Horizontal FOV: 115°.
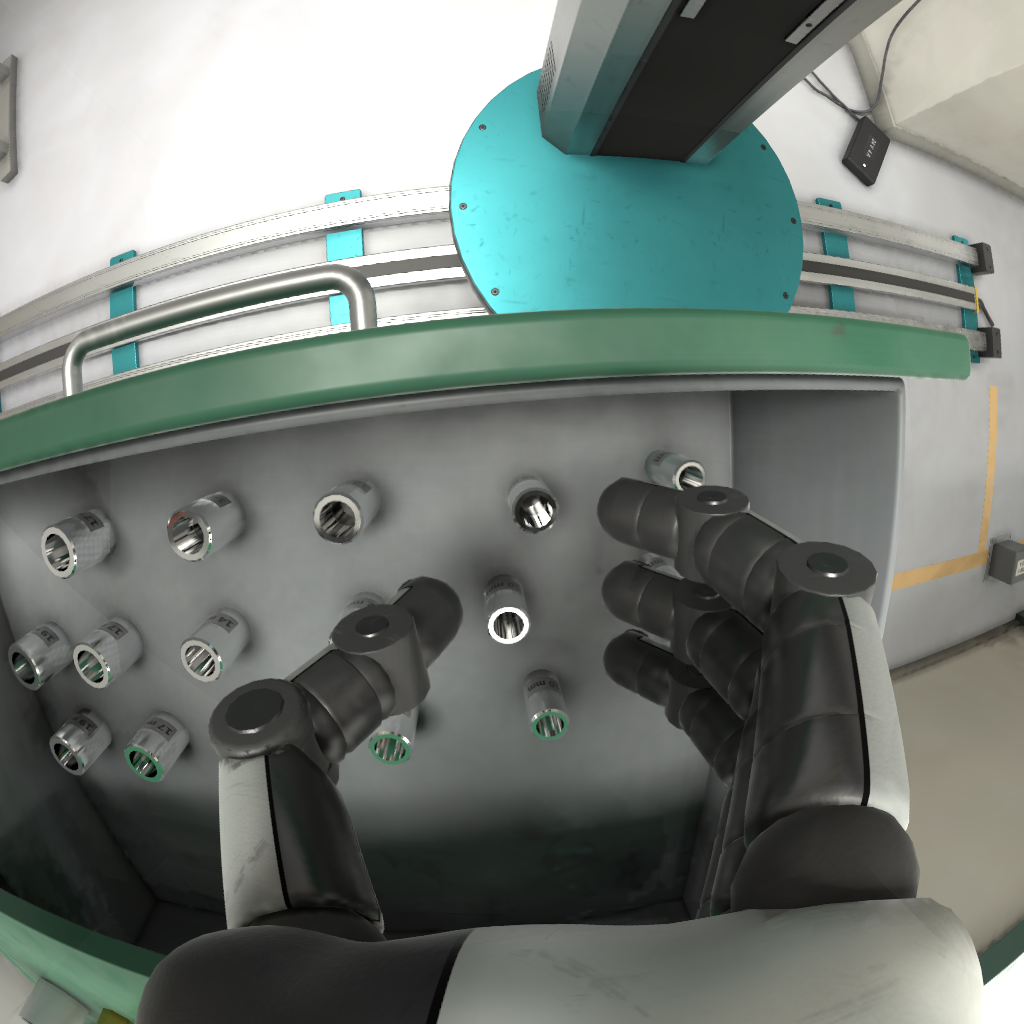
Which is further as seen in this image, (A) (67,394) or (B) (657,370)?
(A) (67,394)

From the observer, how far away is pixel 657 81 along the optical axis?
0.313 meters

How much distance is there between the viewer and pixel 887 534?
0.413ft

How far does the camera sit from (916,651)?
0.965 metres

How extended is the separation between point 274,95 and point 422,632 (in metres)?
0.992

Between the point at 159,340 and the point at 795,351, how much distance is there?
3.091 feet

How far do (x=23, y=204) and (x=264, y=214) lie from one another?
2.203ft

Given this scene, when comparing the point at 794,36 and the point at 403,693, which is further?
the point at 794,36

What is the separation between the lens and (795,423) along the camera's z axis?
172 mm

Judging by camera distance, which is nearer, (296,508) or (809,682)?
(809,682)

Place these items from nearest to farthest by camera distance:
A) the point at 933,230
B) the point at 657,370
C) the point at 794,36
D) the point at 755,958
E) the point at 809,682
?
1. the point at 755,958
2. the point at 809,682
3. the point at 657,370
4. the point at 794,36
5. the point at 933,230

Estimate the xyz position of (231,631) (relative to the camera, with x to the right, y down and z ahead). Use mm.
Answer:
(-133, 57, 214)

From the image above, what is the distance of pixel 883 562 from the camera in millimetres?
128

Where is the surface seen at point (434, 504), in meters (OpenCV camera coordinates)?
(-0.034, -0.003, 0.224)

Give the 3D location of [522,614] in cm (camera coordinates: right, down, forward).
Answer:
(0.4, 4.1, 20.0)

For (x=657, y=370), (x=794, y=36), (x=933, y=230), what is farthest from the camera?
(x=933, y=230)

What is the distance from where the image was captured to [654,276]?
510mm

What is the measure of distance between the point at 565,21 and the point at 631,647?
1.516 ft

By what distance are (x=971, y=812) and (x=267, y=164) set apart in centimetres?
162.8

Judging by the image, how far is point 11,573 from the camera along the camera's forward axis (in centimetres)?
21.4

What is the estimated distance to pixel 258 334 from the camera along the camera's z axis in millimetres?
721

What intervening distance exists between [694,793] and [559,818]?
0.285ft

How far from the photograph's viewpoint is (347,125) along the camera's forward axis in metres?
0.649
